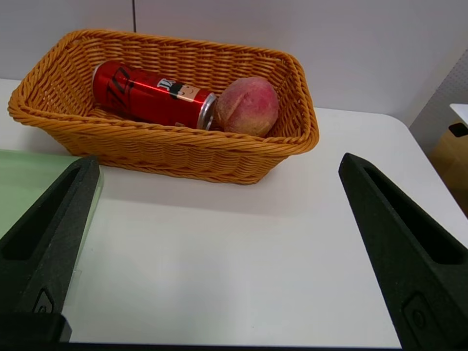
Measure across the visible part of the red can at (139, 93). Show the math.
Real span ≈ 15.6 cm
Endpoints: (92, 79), (212, 116)
Span in the image = √((212 - 92)² + (116 - 79)²) = 126 px
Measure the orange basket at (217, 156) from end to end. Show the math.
Real span ≈ 29.7 cm
Endpoints: (16, 88), (317, 124)
Span in the image = √((317 - 16)² + (124 - 88)²) = 303 px
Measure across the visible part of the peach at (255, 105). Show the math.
Real span ≈ 7.0 cm
Endpoints: (217, 100), (278, 109)
Span in the image = √((278 - 217)² + (109 - 100)²) = 62 px
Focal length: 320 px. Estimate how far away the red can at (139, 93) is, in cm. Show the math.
Distance = focal length × real span / span in the image = 320 × 15.6 / 126 = 39.6 cm
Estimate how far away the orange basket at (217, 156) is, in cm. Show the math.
Distance = focal length × real span / span in the image = 320 × 29.7 / 303 = 31.4 cm
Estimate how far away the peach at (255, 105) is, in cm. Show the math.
Distance = focal length × real span / span in the image = 320 × 7.0 / 62 = 36.1 cm
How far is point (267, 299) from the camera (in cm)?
27.6
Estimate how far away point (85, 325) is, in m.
0.250
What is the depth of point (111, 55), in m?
0.426
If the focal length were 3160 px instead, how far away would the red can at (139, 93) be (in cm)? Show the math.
Distance = focal length × real span / span in the image = 3160 × 15.6 / 126 = 391.2 cm
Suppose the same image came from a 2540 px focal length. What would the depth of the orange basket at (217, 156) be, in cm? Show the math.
Distance = focal length × real span / span in the image = 2540 × 29.7 / 303 = 249.0 cm
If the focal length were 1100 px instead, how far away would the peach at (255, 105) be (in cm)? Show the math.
Distance = focal length × real span / span in the image = 1100 × 7.0 / 62 = 124.2 cm
